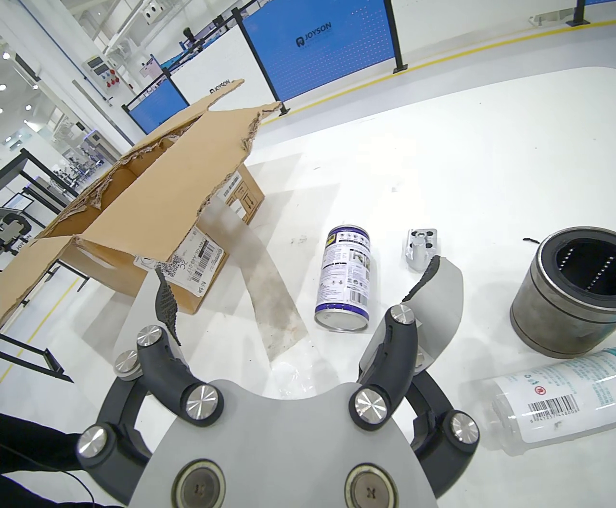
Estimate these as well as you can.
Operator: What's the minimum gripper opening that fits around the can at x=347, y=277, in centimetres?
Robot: 4.4
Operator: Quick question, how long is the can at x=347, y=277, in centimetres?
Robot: 10.1
